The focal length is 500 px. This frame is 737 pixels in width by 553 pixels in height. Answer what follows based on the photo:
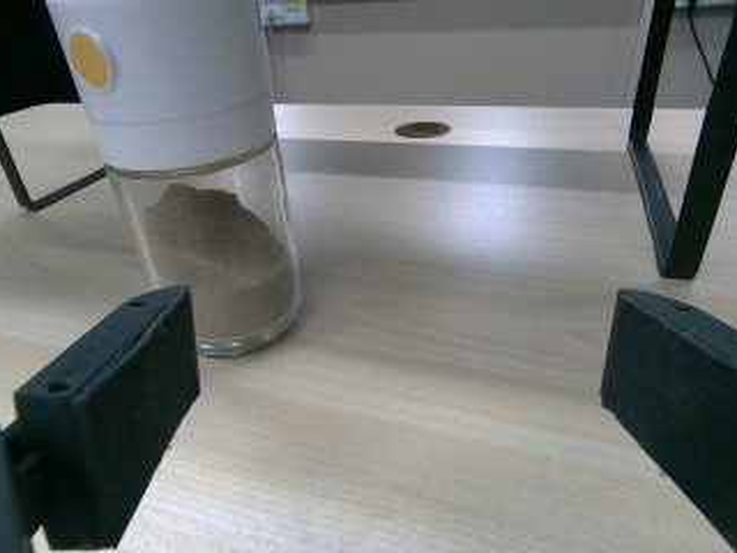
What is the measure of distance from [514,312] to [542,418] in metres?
0.075

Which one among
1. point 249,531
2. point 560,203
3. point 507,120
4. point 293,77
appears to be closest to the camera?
point 249,531

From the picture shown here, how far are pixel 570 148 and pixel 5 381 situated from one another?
0.485 meters

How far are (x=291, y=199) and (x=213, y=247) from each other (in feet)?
0.675

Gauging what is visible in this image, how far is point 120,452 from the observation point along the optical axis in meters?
0.070

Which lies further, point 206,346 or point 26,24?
point 26,24

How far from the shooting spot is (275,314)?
25.3 cm

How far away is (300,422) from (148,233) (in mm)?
106

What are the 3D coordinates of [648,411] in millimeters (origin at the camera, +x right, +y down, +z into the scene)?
(48, 23, 88)

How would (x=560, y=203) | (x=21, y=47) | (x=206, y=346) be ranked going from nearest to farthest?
(x=206, y=346)
(x=560, y=203)
(x=21, y=47)

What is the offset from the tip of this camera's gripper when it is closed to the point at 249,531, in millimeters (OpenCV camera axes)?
(-47, 83, 61)

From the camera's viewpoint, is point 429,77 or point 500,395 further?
point 429,77

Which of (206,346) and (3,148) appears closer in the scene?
(206,346)

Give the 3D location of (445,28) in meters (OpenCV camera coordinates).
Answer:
(0.221, -0.714, 1.443)

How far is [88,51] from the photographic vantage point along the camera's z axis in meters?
0.178

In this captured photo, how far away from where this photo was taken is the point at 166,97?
0.186 meters

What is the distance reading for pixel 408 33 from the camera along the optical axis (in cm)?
148.5

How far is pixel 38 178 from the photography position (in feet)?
1.618

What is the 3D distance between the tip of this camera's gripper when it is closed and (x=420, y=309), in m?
0.170

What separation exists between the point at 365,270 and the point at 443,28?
53.17 inches

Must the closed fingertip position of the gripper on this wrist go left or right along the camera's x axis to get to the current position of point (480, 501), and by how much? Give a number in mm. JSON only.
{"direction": "right", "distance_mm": 35}

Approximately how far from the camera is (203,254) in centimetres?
22.2

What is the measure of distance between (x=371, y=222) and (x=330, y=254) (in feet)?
0.181

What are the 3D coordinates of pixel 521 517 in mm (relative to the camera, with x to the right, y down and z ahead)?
(53, 84, 175)

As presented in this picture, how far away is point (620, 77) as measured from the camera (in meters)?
1.362

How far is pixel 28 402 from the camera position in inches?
2.42

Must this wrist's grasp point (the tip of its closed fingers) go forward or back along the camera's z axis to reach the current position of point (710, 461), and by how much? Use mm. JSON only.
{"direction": "back", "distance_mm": 37}
